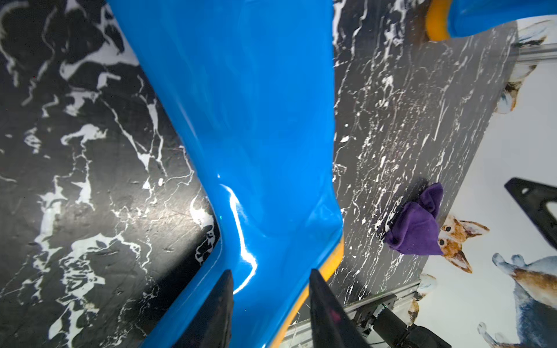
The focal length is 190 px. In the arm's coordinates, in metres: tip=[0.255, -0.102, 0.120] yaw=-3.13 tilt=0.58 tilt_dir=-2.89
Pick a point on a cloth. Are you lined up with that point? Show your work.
Cloth: pixel (417, 226)
Going straight down, the gripper lands at: (222, 212)
Gap right in the picture ≈ 0.403 m
Gap up in the picture ≈ -0.159 m
Picture right, in the arm's axes = (cos(yaw), sin(yaw)) = (cos(-3.13), sin(-3.13)) = (-1.000, -0.012)
Picture up, in the arm's axes = (-sin(yaw), cos(yaw)) = (0.012, -1.000)
Move = gap right * picture right + gap up * picture up = 0.403 * (-1.000, -0.012) + (-0.159) * (0.012, -1.000) = (-0.405, 0.154) m
Target = tip + move = (0.255, -0.102) + (-0.405, 0.154) = (-0.150, 0.052) m
Distance to move = sqrt((-0.405)^2 + 0.154^2) = 0.433 m
Lined up (within 0.02 m)? 0.433 >= 0.02, so no
